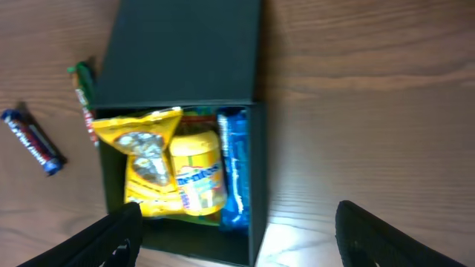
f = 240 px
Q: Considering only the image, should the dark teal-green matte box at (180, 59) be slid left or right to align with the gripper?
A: right
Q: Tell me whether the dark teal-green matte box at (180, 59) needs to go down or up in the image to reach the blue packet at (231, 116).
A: down
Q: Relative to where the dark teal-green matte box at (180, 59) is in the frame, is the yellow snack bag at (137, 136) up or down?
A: down
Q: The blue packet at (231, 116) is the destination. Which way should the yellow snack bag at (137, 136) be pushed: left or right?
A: right
